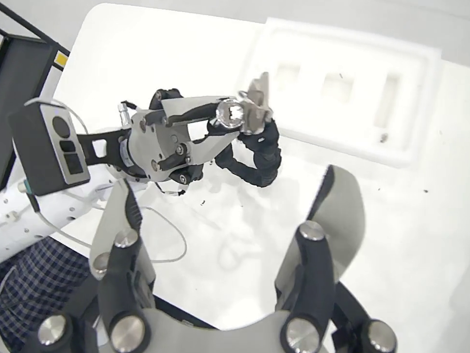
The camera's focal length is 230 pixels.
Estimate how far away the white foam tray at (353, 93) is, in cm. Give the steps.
Real span ≈ 21.2 cm
Opposite edges: (322, 146), (351, 31)
Apparent span = √((351 − 322)² + (146 − 31)²) = 119 px
Depth = focal length × real span / apparent span = 230 × 21.2 / 119 = 41.0 cm
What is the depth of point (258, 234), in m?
0.436
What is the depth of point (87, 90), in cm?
57.0
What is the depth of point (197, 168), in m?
0.220
